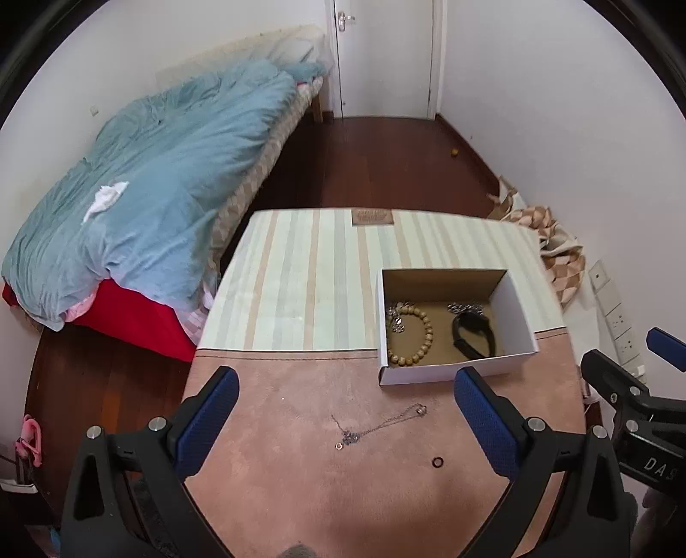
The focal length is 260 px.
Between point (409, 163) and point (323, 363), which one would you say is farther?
point (409, 163)

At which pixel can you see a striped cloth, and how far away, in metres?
[309,274], 0.400 metres

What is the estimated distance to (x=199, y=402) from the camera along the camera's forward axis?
0.08 meters

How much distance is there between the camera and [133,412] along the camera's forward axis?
650 mm

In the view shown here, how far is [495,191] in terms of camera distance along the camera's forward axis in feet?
4.17

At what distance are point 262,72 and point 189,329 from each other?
1405 mm

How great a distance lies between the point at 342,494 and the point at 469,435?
15.9 cm

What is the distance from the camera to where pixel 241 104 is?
0.66m

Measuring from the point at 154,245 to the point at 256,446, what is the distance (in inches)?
12.92

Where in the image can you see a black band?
[473,338]

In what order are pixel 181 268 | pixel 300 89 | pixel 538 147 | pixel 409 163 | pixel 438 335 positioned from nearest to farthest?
pixel 438 335, pixel 181 268, pixel 538 147, pixel 300 89, pixel 409 163

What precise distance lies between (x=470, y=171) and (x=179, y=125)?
1617mm

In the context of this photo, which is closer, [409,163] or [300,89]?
[300,89]

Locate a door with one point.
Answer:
(386, 56)

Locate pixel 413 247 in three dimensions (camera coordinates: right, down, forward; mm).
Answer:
(114, -72, 422)

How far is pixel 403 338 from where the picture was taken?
33.0 centimetres

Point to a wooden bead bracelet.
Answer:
[418,338]

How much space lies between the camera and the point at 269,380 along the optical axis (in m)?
0.31

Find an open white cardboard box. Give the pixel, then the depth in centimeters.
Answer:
(509, 319), 29.4 centimeters

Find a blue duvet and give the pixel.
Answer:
(150,180)

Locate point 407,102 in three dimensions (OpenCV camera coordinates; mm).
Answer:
(567, -1701, 1888)

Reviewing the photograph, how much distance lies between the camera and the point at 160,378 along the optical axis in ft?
2.42

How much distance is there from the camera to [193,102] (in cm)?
113.4
